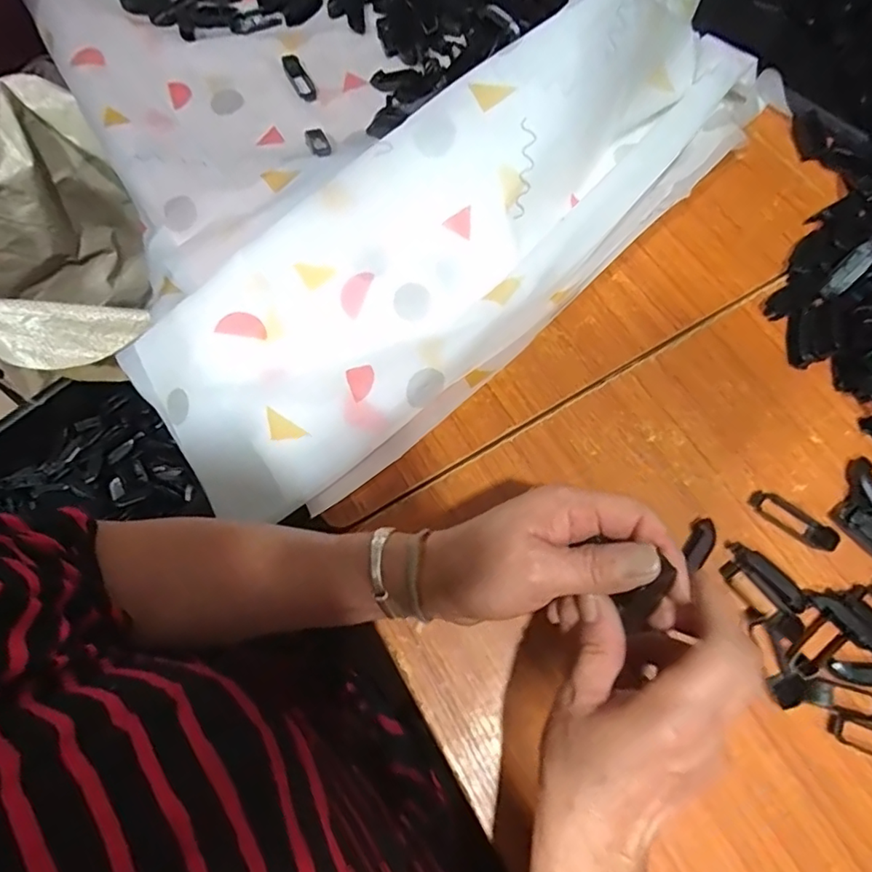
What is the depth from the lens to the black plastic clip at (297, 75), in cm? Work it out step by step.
Edges: (286, 54), (312, 101)
Real size across the line of sight ≈ 5.3 cm
Size in the image = sqrt((312 - 286)^2 + (101 - 54)^2) = 54 px
Focal length ≈ 550 px
Depth = focal length * real size / size in the image = 550 * 5.3 / 54 = 54.0 cm
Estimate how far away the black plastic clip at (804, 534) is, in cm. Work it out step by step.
Edges: (751, 494), (836, 547)
Real size across the line of sight ≈ 7.0 cm
Size in the image = sqrt((836 - 751)^2 + (547 - 494)^2) = 100 px
Depth = focal length * real size / size in the image = 550 * 7.0 / 100 = 38.5 cm
